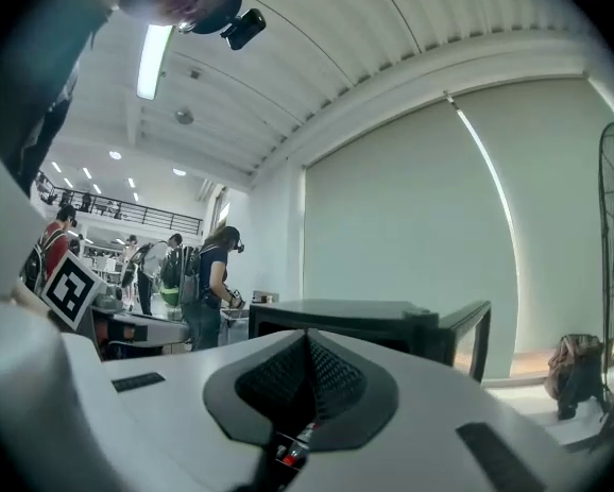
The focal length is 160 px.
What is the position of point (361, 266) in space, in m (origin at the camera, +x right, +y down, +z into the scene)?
(0.439, 0.161, 1.239)

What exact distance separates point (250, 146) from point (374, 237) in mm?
2085

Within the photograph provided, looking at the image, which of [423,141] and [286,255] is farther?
[286,255]

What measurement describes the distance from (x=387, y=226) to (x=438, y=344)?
112.1 centimetres

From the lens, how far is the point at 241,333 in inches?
44.88

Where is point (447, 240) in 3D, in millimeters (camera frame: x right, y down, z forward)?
(889, -40, 816)

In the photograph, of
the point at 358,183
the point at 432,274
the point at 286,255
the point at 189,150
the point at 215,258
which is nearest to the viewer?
the point at 432,274

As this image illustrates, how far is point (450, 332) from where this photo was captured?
0.448 feet

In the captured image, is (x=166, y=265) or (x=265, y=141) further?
(x=265, y=141)

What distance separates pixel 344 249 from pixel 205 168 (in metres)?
2.430

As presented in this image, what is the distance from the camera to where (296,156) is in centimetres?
189.4

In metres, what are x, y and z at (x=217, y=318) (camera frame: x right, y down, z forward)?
(-0.696, 0.553, 1.082)

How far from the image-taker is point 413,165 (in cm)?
102.4

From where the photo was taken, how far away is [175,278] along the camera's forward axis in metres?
0.938

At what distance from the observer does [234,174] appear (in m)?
2.492

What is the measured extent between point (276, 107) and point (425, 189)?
171.8 centimetres

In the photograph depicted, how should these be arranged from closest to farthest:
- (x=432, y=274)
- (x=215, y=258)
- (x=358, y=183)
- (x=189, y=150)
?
1. (x=432, y=274)
2. (x=215, y=258)
3. (x=358, y=183)
4. (x=189, y=150)

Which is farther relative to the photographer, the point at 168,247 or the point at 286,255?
the point at 168,247

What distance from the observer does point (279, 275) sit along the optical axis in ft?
5.422

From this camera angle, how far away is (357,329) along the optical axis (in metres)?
0.240

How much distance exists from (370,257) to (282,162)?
69.33 inches

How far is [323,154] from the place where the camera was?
176.1 cm

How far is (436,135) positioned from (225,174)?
280.1 cm
